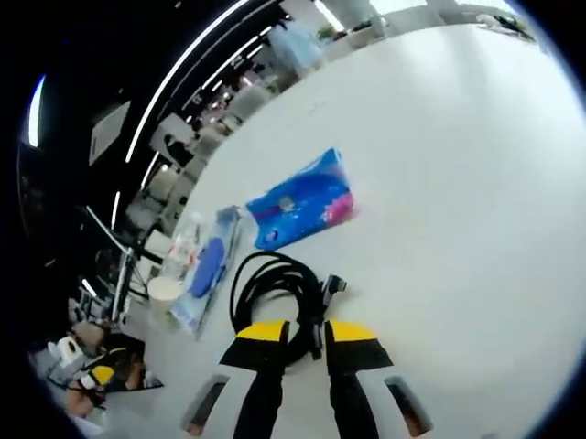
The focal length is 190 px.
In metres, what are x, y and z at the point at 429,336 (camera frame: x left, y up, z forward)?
(-0.079, -0.067, 0.086)

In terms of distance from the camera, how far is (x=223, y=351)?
182 mm

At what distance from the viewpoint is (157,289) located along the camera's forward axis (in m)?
0.258

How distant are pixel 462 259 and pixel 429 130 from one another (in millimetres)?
149

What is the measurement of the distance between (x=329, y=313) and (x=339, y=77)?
2.010ft

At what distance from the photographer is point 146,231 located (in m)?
3.810

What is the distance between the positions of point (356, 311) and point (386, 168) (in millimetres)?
138

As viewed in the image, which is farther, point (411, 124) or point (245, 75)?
point (245, 75)

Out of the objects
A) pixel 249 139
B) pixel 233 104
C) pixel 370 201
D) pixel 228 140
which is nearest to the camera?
pixel 370 201

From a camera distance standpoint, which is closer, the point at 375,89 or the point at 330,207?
the point at 330,207

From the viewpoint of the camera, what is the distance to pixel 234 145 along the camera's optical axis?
716 mm

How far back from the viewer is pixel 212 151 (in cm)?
245.2

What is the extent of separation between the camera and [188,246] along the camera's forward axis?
1.175 feet

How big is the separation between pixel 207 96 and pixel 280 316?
3.766m

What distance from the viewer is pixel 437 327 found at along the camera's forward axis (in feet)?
0.282

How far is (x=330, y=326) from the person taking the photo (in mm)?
98

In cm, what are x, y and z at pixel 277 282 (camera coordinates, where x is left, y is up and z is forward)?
(2.3, -5.1, 17.6)
